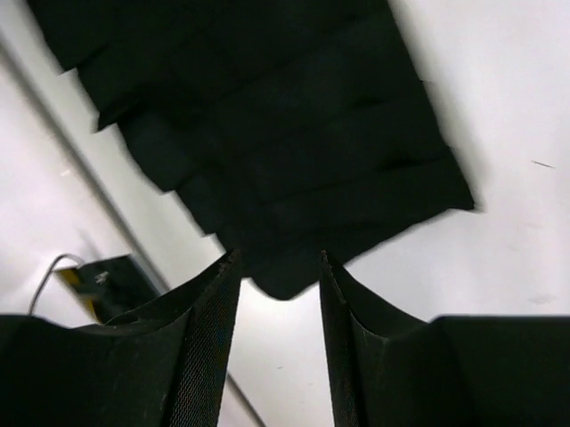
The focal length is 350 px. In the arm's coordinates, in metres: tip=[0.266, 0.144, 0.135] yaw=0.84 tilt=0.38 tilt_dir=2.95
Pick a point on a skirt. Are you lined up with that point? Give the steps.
Skirt: at (294, 133)
Going straight down, the gripper lands at: (320, 153)
Error right in the picture ≈ -0.019 m
Error up in the picture ≈ 0.014 m
Picture right, in the arm's axes = (cos(yaw), sin(yaw)) = (cos(0.84), sin(0.84)) = (0.667, 0.745)
Picture up, in the arm's axes = (-sin(yaw), cos(yaw)) = (-0.745, 0.667)
Move = error right · picture right + error up · picture up = -0.019 · (0.667, 0.745) + 0.014 · (-0.745, 0.667) = (-0.023, -0.005) m
Target = tip + move = (0.266, 0.144) + (-0.023, -0.005) = (0.243, 0.139) m
Length of the move = √((-0.023)² + (-0.005)²) = 0.024 m
Lined up (within 0.02 m)? 0.024 ≥ 0.02, so no
